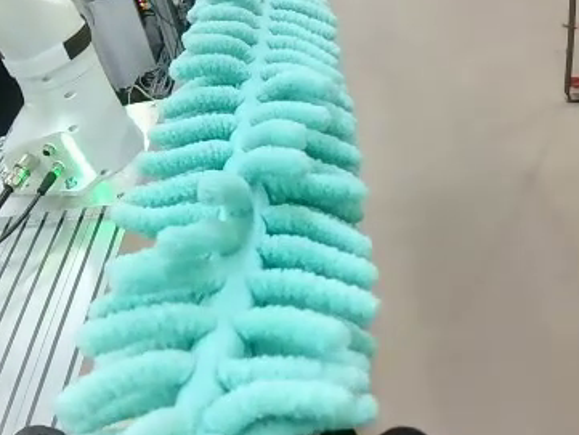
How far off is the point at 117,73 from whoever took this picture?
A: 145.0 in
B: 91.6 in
B
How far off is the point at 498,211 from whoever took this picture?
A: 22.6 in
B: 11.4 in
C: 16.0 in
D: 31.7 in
C
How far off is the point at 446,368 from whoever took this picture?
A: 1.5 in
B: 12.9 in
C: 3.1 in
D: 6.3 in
B
